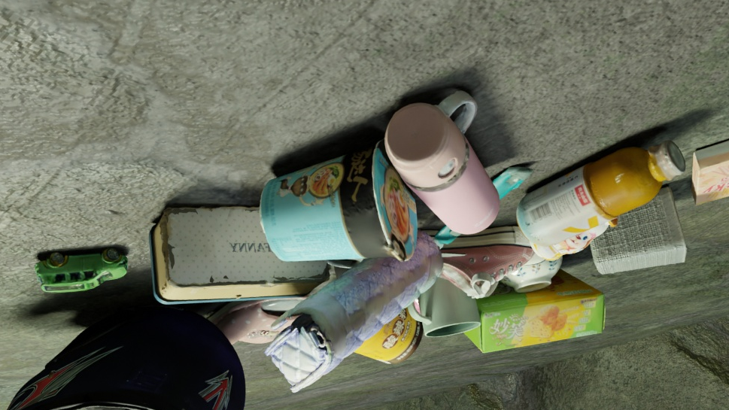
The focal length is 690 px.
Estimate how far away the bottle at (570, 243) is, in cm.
88.3
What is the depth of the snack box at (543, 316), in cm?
111.3
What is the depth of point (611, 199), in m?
0.726
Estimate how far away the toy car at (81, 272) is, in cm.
73.3
